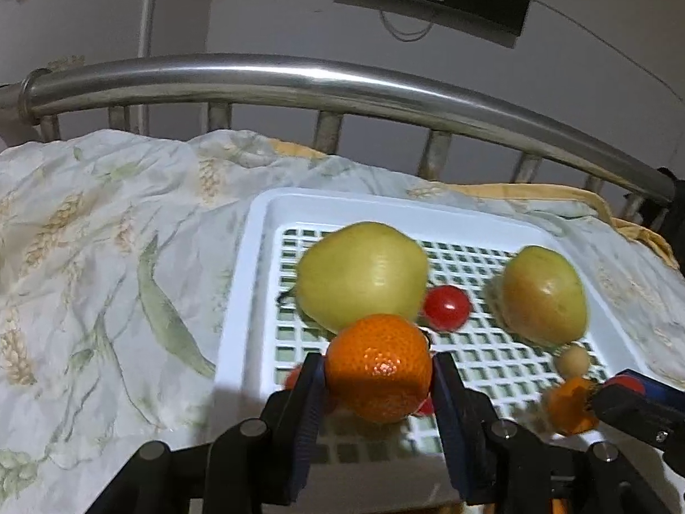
Prompt: To bring the camera into contact with one of the steel bed rail at (326,82) or the orange mandarin at (377,367), which needs more travel?
Response: the steel bed rail

Prompt: With scissors working down from the picture's top, which of the orange mandarin at (377,367) or the steel bed rail at (326,82) do they reach first?
Response: the steel bed rail

Prompt: If a gradient fades the image to black at its bottom edge, which of the orange mandarin at (377,367) or the steel bed rail at (326,82) would be dimmed more?
Response: the orange mandarin

